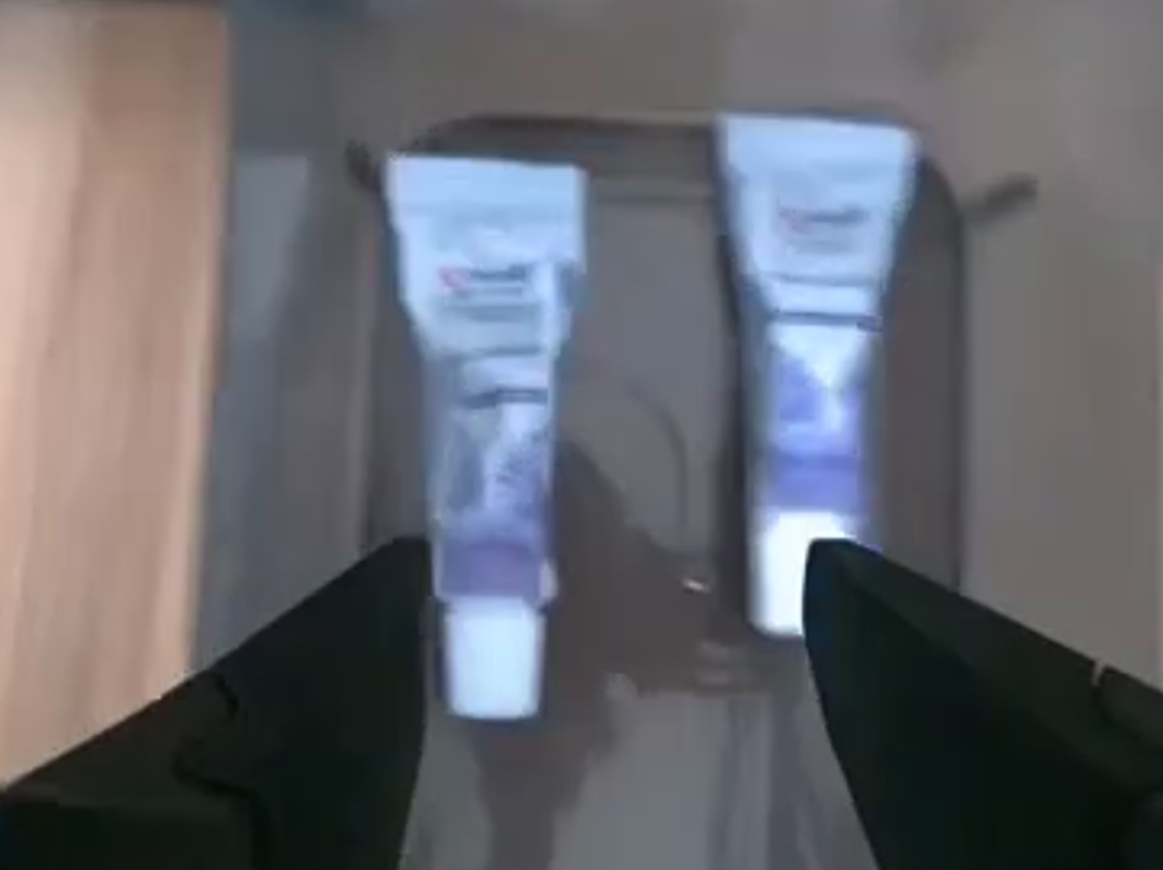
Quick check: the white cap at (491,626) wider than 3.3 cm?
Answer: nope
Need depth of the small white toothpaste tube at (491,214) from the camera. In centimeters, please. Just the number.
Answer: 19.1
